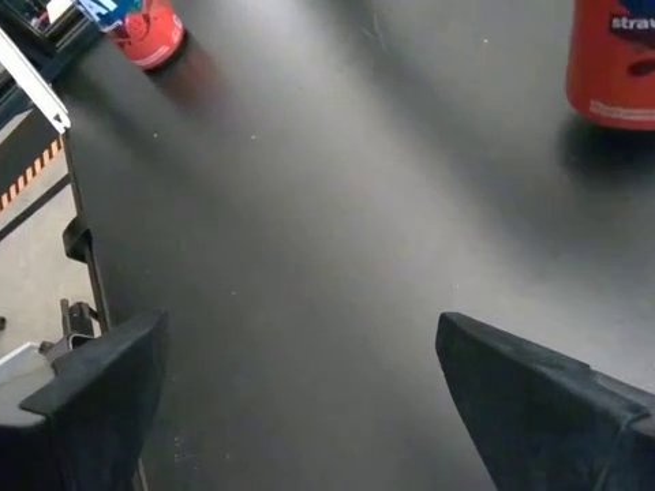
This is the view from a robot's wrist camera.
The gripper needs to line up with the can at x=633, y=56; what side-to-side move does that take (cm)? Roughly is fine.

right by 14

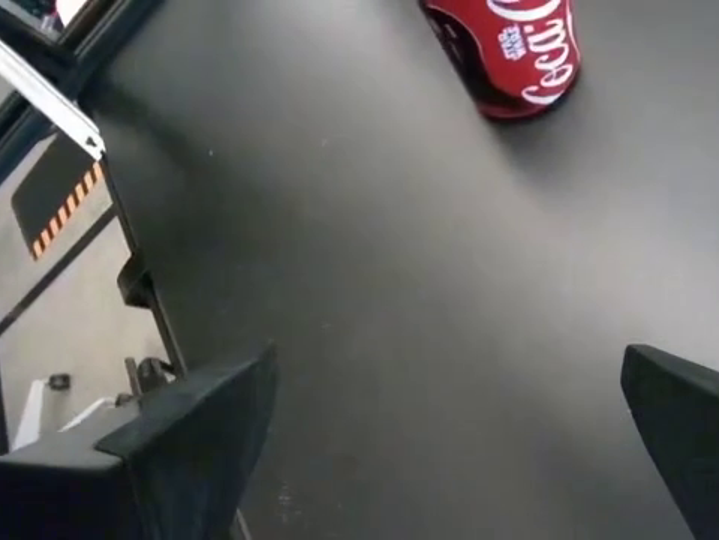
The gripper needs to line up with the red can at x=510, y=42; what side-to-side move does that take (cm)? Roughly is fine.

right by 4

